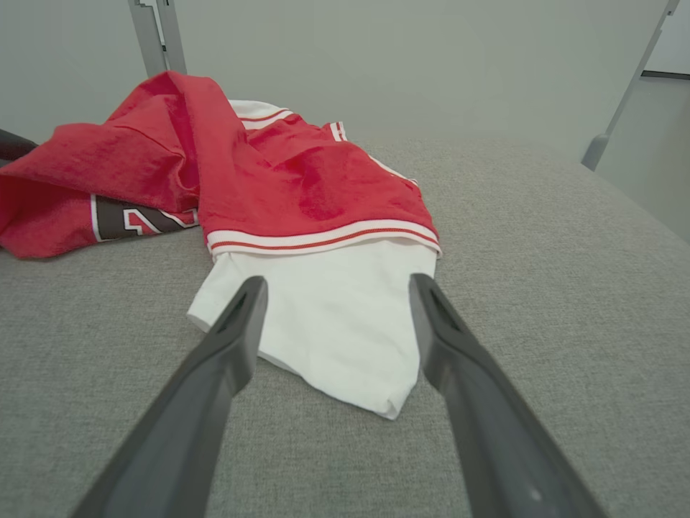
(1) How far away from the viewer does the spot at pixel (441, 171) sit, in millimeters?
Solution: 363 millimeters
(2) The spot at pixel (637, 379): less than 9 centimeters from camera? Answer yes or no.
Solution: no
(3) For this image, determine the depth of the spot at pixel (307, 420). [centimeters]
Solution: 16.8 centimeters
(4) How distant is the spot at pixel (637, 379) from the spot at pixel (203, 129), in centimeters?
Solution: 31.9 centimeters
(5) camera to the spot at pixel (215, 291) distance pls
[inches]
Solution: 7.6 inches
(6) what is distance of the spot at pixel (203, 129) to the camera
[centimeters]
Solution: 25.5 centimeters
